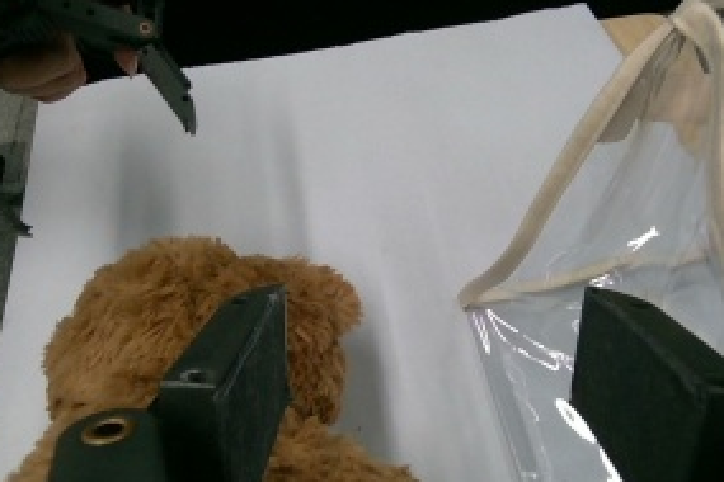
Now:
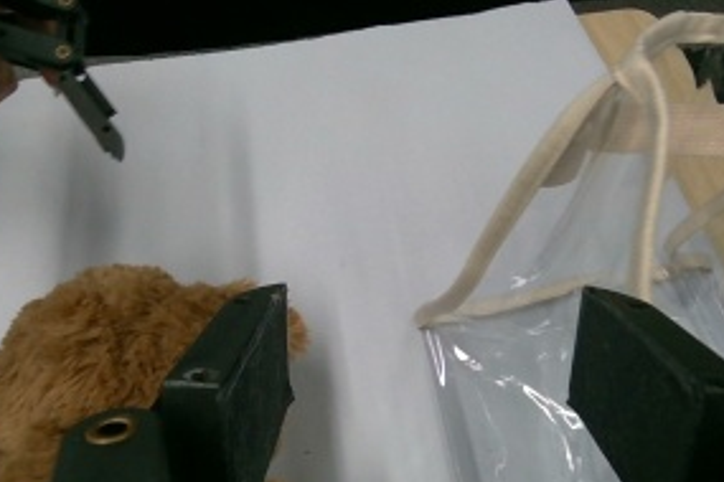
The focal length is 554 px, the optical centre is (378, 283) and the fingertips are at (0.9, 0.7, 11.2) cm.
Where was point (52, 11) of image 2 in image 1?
out of view
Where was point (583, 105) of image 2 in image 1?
[639, 55]
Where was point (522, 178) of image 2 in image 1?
[578, 134]
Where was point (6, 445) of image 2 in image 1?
[85, 396]
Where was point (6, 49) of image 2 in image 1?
[93, 27]
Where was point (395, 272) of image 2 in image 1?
[435, 258]
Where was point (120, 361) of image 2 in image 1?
[194, 315]
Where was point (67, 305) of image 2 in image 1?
[141, 265]
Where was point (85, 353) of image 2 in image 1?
[160, 308]
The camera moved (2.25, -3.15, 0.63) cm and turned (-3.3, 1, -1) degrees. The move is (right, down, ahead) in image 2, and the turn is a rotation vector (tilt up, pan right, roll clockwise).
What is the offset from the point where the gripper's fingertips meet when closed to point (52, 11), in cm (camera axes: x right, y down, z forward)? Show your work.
Match in image 1: out of view, so can't triangulate
Estimated depth ≈ 24.4 cm
Right of the camera ≈ -14.5 cm
Down from the camera ≈ -12.2 cm
From the fingertips = (right, down, depth) − fingertips = (-14.5, -12.2, 24.4) − (0.9, 0.7, 11.2) = (-15.4, -12.9, 13.2) cm
Would closing now pinch that exact spot? no
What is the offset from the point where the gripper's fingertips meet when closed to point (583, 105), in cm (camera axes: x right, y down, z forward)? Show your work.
Match in image 1: (639, 55)
Lens distortion: small
Without the rotation = (639, 55) rotated by (3.3, -1, 1) degrees = (638, 23)
Shift in y = 23 − 105 = -82 px
Pixels from centre = 23 − 283 = -260 px
Depth = (focal length × move down − pixels from centre × move ahead) / shift = (554 × (-3.15) − (-260) × 0.63) / (-82) = (-1745.1 − (-163.8)) / (-82) = -1581.3 / (-82) = 19.3 cm
Right of the camera = (x − centre x) × depth / focal length = (583 − 378) × 19.3 / 554 = 7.1 cm
Down from the camera = (y − centre y) × depth / focal length = (105 − 283) × 19.3 / 554 = -6.2 cm
From the fingertips = (right, down, depth) − fingertips = (7.1, -6.2, 19.3) − (0.9, 0.7, 11.2) = (6.2, -6.9, 8.1) cm
Would closing now pinch that exact spot? no
